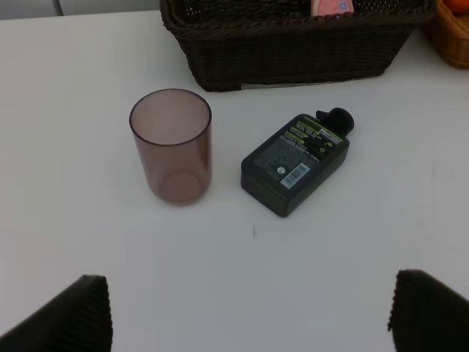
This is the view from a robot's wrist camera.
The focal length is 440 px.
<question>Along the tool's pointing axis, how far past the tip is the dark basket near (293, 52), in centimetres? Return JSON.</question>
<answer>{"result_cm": 41.2}</answer>
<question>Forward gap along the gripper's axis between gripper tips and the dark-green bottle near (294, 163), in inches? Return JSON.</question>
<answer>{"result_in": 11.8}</answer>
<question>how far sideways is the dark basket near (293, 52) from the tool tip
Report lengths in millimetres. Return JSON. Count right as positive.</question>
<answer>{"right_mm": 61}</answer>
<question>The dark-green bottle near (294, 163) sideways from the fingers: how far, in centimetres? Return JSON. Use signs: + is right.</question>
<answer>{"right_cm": 5.4}</answer>
